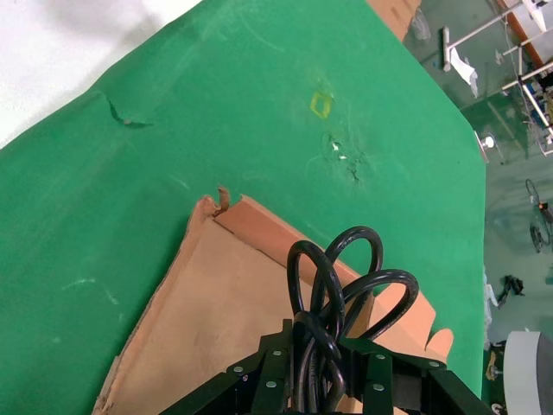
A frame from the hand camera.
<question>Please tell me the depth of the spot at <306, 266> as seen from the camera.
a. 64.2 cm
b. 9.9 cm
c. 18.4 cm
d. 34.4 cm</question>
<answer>d.</answer>
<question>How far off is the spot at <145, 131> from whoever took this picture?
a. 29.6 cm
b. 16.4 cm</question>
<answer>a.</answer>
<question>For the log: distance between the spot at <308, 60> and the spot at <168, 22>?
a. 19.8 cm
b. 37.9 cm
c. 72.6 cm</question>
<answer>a.</answer>
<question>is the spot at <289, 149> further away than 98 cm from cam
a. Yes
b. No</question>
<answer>b.</answer>
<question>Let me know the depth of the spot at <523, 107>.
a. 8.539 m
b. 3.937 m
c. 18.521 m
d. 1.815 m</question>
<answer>b.</answer>
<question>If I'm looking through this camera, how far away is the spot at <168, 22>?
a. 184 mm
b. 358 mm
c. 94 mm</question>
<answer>b.</answer>
